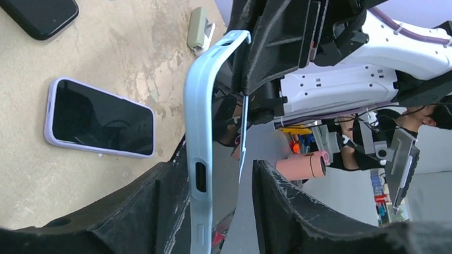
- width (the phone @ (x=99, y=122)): 7.6 centimeters.
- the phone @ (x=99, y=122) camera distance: 33.3 centimeters.
